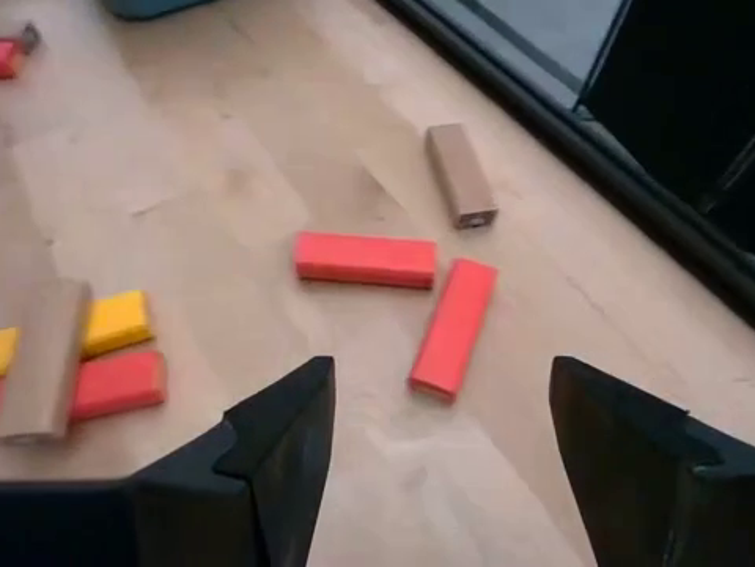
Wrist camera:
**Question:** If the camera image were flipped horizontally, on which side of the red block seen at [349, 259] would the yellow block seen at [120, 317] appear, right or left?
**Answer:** Right.

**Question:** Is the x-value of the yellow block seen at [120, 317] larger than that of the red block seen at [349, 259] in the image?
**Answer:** No.

